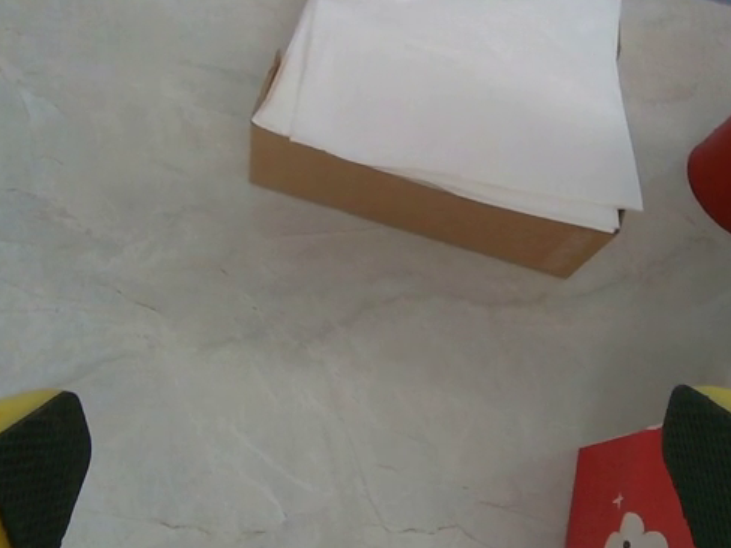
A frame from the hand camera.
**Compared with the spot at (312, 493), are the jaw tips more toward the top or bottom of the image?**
top

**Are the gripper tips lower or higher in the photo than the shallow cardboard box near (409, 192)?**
lower

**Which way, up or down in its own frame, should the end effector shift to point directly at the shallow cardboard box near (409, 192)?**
down

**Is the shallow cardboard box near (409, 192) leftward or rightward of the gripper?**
right

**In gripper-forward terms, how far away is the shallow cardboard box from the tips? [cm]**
22.1 cm

